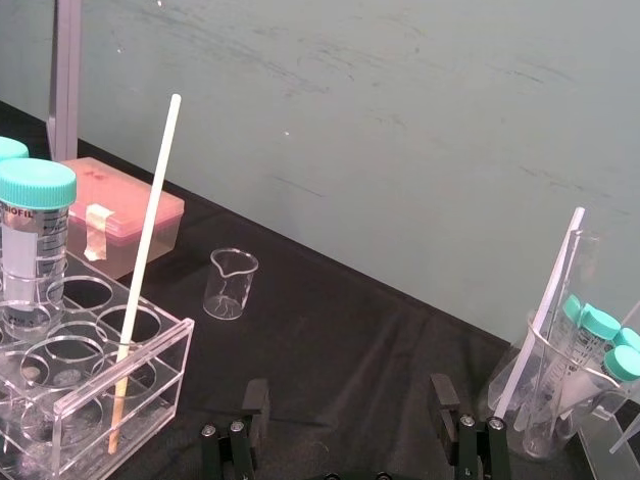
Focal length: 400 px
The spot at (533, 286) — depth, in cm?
69.6 cm.
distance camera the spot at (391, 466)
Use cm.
26.4 cm.
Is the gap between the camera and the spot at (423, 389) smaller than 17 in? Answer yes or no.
Yes.
